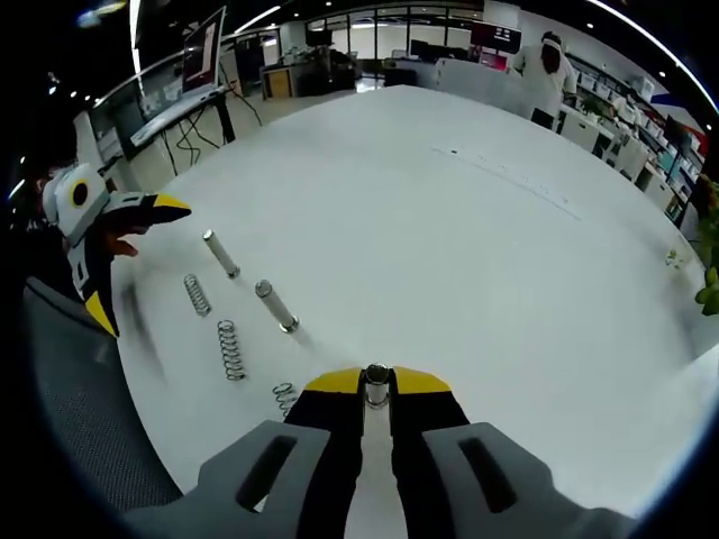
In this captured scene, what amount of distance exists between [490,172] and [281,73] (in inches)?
189.37

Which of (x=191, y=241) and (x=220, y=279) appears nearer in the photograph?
(x=220, y=279)

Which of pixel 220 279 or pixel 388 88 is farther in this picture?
pixel 388 88

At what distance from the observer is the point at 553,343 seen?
16.1 centimetres

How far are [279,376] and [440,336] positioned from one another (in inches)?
5.16

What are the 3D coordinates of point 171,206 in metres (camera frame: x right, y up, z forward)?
(-0.225, 0.070, 0.197)

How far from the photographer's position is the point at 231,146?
477 millimetres

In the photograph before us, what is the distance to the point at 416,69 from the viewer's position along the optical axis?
2798 mm

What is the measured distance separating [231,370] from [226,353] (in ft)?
0.057

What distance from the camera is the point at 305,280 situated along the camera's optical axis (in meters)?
0.217

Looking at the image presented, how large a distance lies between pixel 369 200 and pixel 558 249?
256 mm

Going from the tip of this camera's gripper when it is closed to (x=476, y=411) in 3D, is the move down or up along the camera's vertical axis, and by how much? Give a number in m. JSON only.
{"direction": "down", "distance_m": 0.043}

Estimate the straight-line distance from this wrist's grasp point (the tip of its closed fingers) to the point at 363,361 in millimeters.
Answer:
45

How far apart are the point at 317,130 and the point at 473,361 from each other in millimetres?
526

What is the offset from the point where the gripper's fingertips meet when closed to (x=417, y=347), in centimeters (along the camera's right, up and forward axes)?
(3.4, 0.0, 4.8)

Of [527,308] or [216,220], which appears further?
[216,220]

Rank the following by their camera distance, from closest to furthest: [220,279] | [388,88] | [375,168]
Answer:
[220,279]
[375,168]
[388,88]

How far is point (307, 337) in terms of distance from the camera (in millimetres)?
182

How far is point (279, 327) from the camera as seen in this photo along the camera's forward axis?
0.188 m

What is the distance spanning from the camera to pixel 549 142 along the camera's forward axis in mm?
504

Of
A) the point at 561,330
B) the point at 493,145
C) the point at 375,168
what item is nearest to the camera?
the point at 561,330

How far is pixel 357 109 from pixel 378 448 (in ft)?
2.358

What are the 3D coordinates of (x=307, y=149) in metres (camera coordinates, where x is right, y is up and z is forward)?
(-0.114, 0.221, 0.400)

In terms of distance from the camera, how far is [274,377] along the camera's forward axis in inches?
6.31

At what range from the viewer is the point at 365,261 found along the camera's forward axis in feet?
0.752

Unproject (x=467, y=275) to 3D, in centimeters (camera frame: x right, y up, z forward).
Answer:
(9.6, -0.8, 21.3)

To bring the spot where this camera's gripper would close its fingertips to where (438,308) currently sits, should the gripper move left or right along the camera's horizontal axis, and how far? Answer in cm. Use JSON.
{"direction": "right", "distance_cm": 5.6}
